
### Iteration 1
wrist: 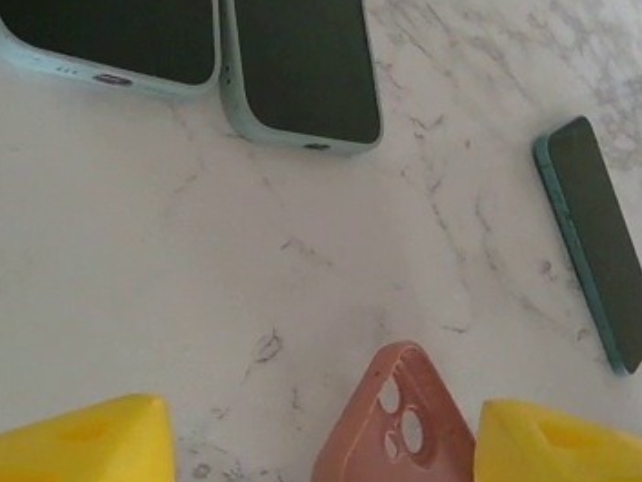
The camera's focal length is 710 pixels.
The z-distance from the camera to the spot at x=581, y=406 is 370 millimetres.

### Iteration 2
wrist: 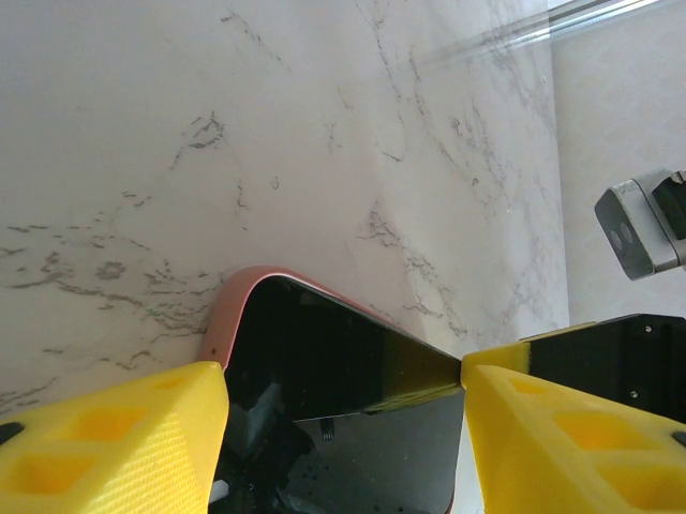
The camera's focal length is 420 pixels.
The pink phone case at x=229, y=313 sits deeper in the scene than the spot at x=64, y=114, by 20 millimetres.
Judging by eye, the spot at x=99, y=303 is 86 millimetres from the camera.
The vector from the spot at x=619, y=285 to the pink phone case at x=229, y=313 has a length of 680 millimetres.
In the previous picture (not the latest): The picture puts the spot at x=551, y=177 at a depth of 389 millimetres.

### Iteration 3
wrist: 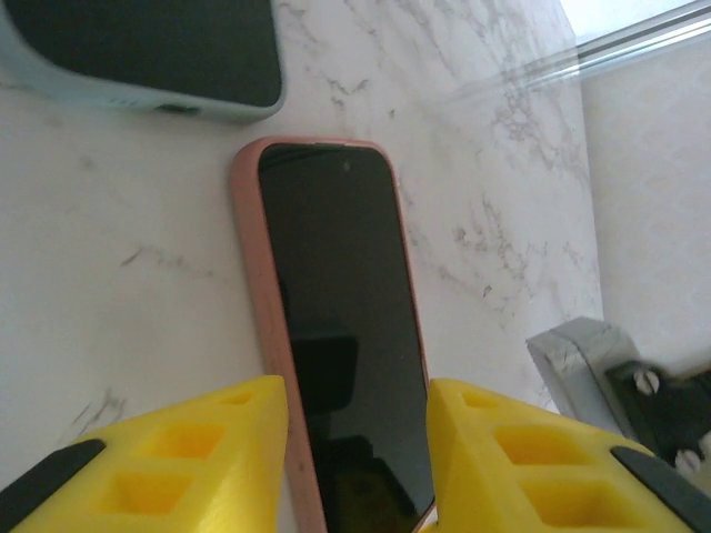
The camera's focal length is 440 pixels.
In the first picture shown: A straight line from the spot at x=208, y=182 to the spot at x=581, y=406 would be 245 millimetres long.

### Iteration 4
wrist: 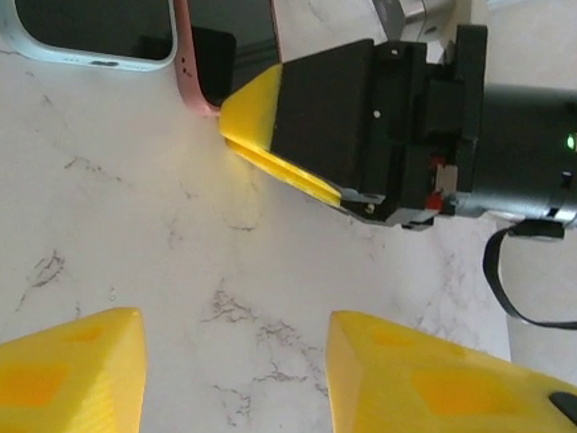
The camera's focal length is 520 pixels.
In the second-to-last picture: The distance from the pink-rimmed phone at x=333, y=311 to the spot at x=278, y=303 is 24 millimetres.
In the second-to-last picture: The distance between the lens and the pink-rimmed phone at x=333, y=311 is 144 millimetres.
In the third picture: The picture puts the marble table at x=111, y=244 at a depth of 98 millimetres.
